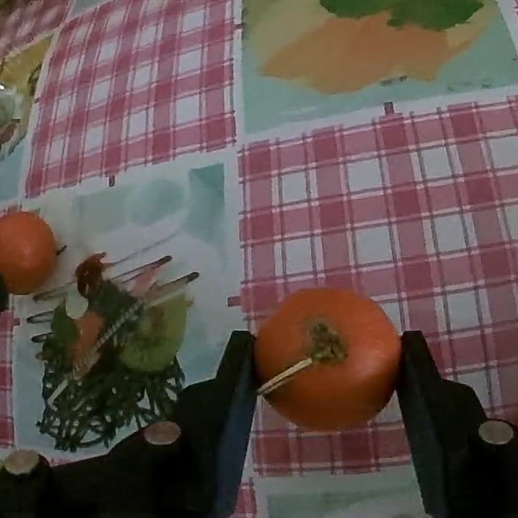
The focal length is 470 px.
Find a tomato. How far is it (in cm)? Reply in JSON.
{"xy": [339, 328], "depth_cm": 10.4}
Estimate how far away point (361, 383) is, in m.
0.101
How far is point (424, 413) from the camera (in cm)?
8.9
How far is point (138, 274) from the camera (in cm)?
17.6
